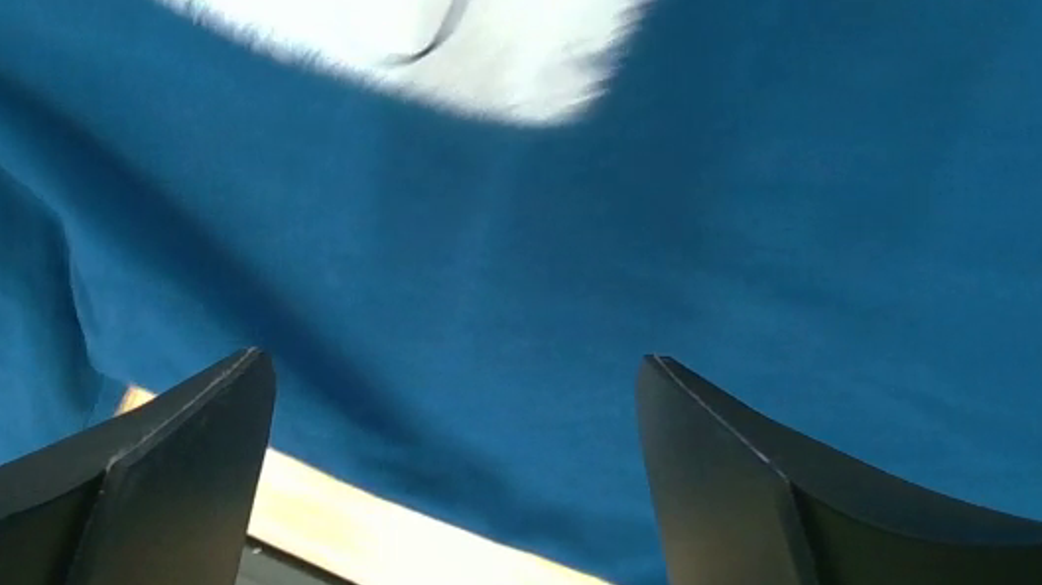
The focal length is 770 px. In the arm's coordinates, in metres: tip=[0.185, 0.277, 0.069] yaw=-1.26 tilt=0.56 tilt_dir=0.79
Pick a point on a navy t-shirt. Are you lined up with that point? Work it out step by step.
Navy t-shirt: pixel (450, 109)
Where the gripper would land: (511, 272)
Gap right in the picture ≈ -0.015 m
Gap up in the picture ≈ 0.041 m
Picture right, in the arm's axes = (cos(yaw), sin(yaw)) = (cos(-1.26), sin(-1.26)) = (0.306, -0.952)
Picture up, in the arm's axes = (-sin(yaw), cos(yaw)) = (0.952, 0.306)
Move = gap right × picture right + gap up × picture up = -0.015 × (0.306, -0.952) + 0.041 × (0.952, 0.306) = (0.034, 0.027) m
Goal = tip + move = (0.185, 0.277) + (0.034, 0.027) = (0.219, 0.304) m
Length of the move = √(0.034² + 0.027²) = 0.043 m
Lined up (within 0.02 m)? 0.043 ≥ 0.02, so no
